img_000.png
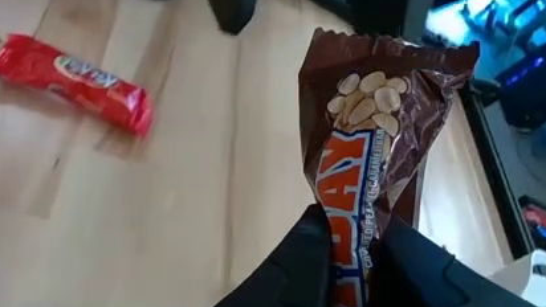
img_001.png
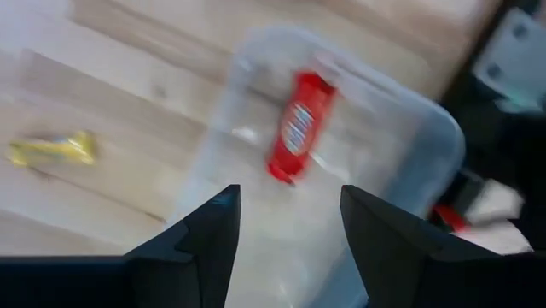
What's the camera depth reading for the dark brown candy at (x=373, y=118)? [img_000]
Around 9.0 cm

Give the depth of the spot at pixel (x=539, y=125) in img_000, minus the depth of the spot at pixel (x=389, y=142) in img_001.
275.7 cm

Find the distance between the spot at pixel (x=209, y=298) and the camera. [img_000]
Around 25.0 cm

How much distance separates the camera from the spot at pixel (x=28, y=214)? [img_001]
Around 24.4 cm

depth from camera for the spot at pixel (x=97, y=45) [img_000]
Around 30.0 cm

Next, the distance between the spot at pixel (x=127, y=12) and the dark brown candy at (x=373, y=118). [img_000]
Around 28.9 cm

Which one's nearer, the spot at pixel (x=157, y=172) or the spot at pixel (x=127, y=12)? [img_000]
The spot at pixel (x=157, y=172)

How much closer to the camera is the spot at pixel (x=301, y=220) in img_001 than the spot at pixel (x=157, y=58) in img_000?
7.0 cm

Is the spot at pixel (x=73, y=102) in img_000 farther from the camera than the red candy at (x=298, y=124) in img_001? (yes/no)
Yes

